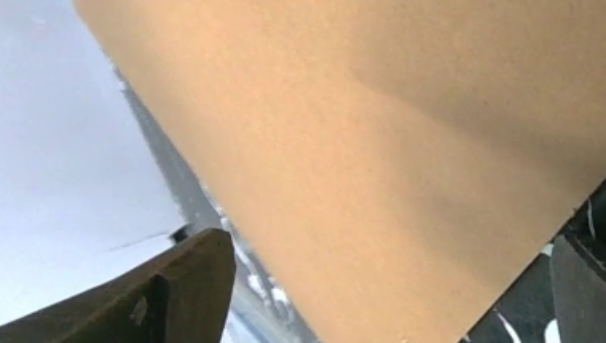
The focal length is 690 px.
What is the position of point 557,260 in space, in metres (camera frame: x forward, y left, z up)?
(0.140, -0.054, -0.019)

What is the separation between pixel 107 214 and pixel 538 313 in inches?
16.73

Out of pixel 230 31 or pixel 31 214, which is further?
pixel 31 214

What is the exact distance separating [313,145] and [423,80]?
84 mm

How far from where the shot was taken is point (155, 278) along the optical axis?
116 mm

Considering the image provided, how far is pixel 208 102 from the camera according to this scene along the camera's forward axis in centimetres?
32.5

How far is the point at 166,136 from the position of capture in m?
0.449

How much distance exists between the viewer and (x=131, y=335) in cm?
10.4

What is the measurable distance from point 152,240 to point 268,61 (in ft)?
1.186

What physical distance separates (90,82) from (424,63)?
0.384m

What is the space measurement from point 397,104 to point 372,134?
2.3 centimetres

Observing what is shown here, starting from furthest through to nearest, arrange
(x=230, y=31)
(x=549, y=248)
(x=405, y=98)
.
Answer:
(x=230, y=31) → (x=405, y=98) → (x=549, y=248)

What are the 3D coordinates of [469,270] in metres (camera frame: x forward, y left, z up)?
(0.189, -0.047, -0.028)

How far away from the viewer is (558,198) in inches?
5.47

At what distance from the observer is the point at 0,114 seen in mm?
480

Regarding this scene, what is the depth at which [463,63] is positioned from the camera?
0.472ft

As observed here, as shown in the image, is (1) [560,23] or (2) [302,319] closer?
(1) [560,23]

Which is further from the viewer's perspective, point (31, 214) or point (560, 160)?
point (31, 214)

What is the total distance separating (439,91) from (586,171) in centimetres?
4.2

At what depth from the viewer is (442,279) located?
0.209 m

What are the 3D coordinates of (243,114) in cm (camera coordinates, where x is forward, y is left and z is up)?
(28.8, 2.3, 2.3)

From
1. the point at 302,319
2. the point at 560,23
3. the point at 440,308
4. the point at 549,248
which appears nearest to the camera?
the point at 560,23

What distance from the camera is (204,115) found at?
339 millimetres
